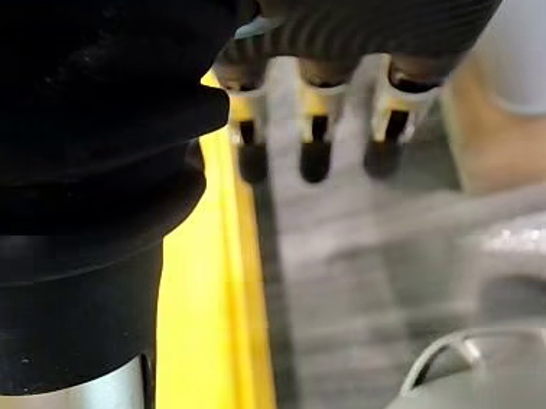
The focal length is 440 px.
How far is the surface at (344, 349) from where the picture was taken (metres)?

0.567

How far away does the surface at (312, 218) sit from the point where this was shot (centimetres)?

61.7

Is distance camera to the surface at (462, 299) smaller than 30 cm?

No.

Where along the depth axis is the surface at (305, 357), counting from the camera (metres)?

0.586

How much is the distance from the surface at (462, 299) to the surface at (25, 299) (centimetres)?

53.2

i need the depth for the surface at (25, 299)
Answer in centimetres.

6.6

